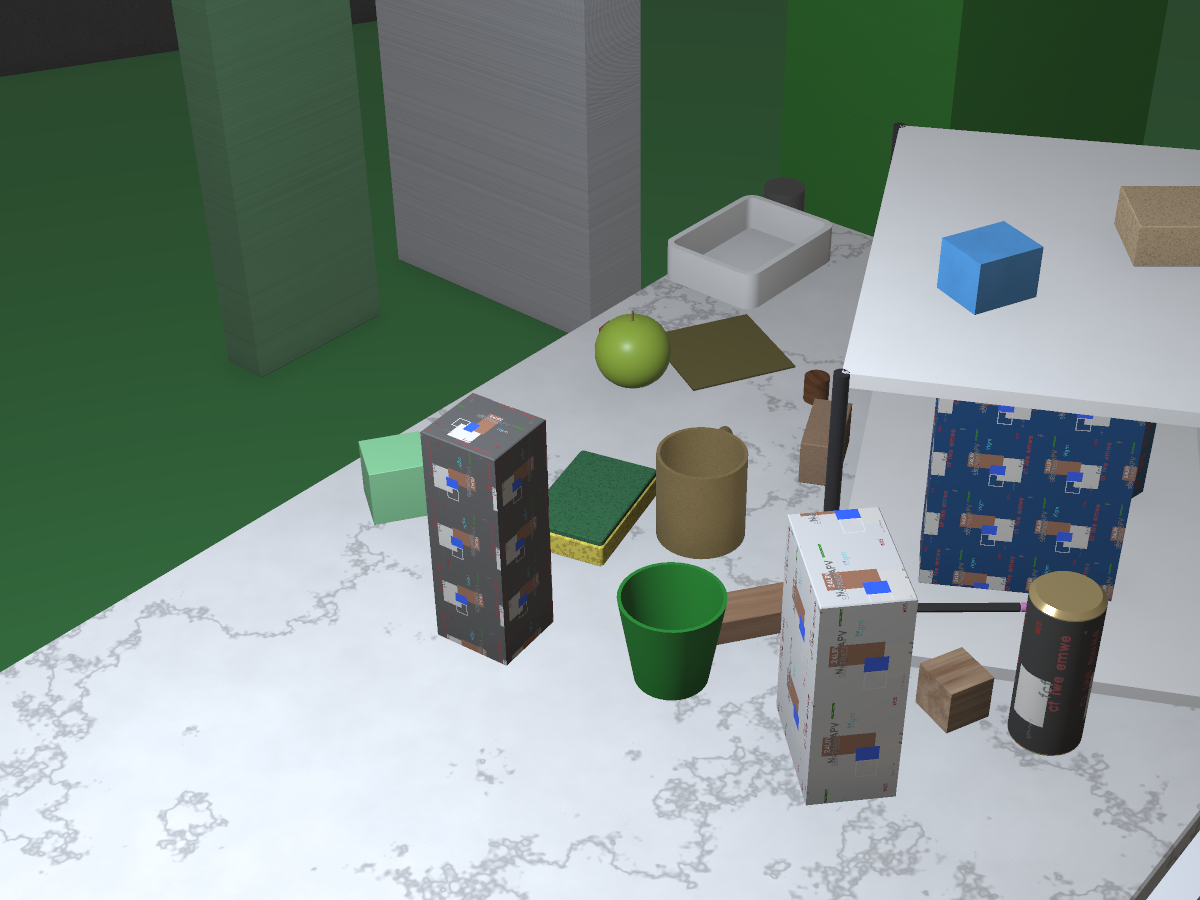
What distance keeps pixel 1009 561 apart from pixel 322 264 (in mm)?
1733

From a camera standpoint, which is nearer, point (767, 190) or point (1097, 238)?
point (1097, 238)

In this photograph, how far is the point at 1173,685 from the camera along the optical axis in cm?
130.0

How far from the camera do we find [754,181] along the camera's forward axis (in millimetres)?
3438

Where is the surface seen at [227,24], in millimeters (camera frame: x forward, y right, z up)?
(2543, -542, 619)

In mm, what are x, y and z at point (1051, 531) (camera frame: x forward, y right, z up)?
(1352, 349, -63)

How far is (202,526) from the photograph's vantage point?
2535mm

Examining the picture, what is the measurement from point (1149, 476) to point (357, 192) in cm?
167.4

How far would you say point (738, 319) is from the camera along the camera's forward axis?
5.801 feet

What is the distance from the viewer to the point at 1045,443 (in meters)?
1.308

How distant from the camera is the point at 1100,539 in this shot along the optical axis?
134.8 centimetres

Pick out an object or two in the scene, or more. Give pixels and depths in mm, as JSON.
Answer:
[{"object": "can", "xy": [1056, 662], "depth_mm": 1203}]

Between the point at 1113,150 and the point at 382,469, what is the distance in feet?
2.227

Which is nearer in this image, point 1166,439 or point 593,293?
point 1166,439

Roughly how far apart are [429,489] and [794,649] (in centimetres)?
29.4

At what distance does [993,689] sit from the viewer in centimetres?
131.6

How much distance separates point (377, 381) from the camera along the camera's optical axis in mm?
2852
